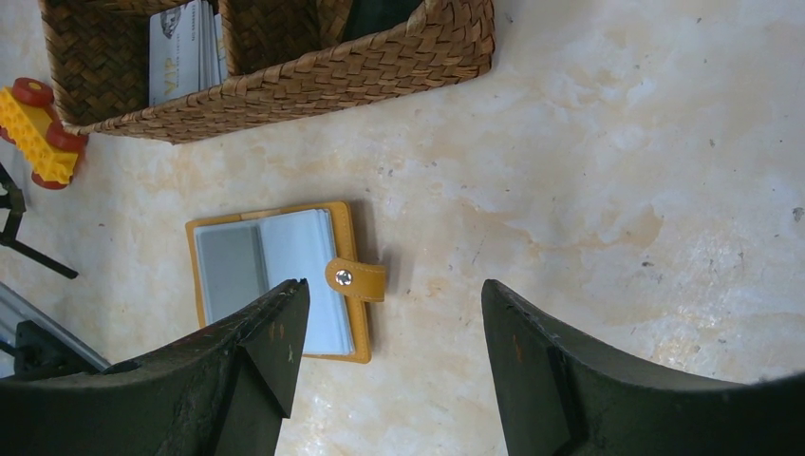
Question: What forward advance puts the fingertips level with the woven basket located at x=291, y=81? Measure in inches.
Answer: 4.0 inches

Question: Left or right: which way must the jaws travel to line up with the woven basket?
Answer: left

